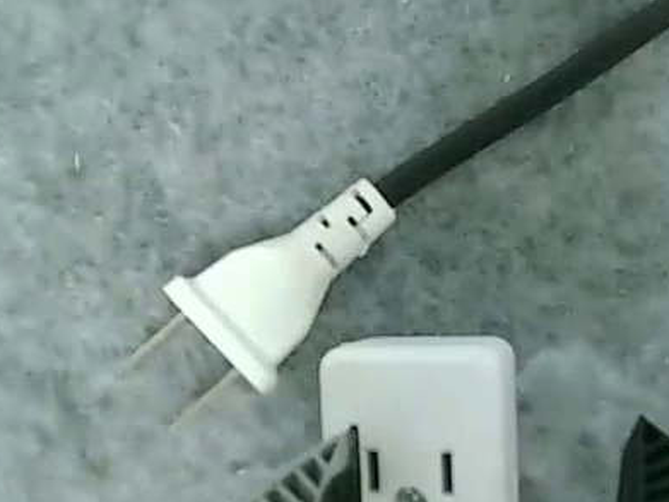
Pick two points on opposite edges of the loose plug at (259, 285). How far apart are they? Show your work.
True span ~ 1.9 cm
Endpoints: (240, 249), (294, 350)
Apparent span = sqrt((294 - 240)**2 + (350 - 249)**2) = 115 px
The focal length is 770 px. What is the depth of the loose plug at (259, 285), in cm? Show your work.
Depth = focal length * true span / apparent span = 770 * 1.9 / 115 = 12.7 cm
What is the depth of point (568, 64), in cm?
13.8
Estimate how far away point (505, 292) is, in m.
0.14
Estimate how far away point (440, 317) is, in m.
0.14
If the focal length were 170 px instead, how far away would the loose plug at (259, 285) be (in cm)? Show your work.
Depth = focal length * true span / apparent span = 170 * 1.9 / 115 = 2.8 cm
